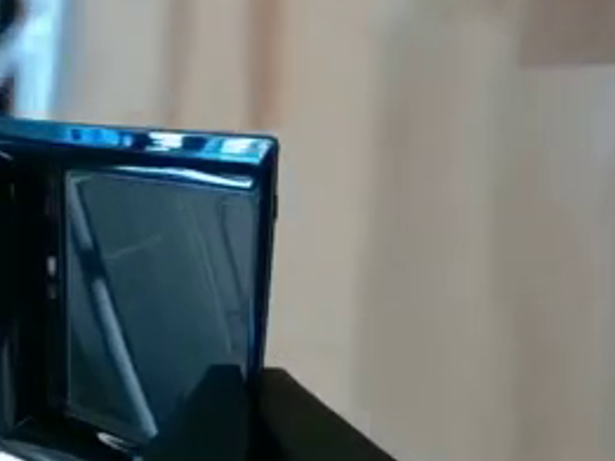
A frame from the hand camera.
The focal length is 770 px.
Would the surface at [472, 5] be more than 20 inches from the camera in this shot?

no

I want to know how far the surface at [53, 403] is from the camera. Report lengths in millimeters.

about 134 millimeters

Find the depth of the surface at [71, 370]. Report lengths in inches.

about 5.2 inches

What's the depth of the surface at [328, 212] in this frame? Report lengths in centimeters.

about 30.3 centimeters

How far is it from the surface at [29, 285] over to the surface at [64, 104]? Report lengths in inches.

about 9.3 inches

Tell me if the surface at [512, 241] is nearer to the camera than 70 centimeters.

yes

